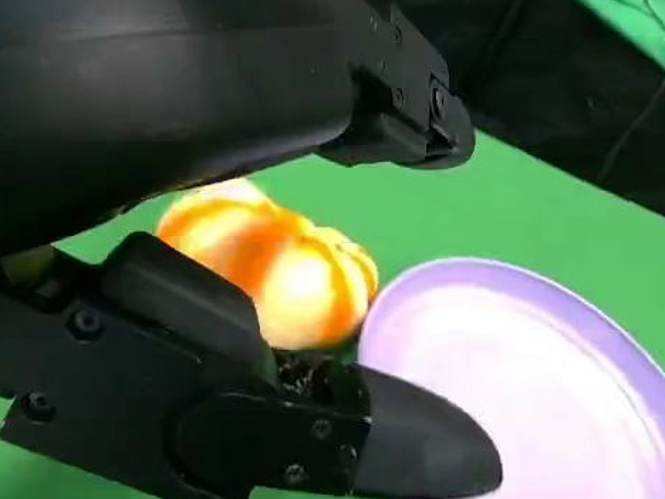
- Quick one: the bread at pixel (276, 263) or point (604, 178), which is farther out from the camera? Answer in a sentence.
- Between point (604, 178) and the bread at pixel (276, 263), the greater distance from the camera belongs to point (604, 178).
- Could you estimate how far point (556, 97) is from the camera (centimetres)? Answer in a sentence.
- Relative to the camera, point (556, 97) sits at a depth of 81.7 centimeters.
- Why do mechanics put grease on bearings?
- Grease reduces friction and wear between the moving parts.
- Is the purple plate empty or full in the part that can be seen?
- The visible part of the plate is empty.
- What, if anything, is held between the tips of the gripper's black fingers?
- Nothing is held between the fingertips.
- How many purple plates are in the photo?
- Just one.
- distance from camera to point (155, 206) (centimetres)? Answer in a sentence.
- The scene depth at point (155, 206) is 30.4 centimeters.
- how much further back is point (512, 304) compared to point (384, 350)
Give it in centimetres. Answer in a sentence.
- The distance from the camera to point (512, 304) exceeds that to point (384, 350) by 5.6 centimeters.
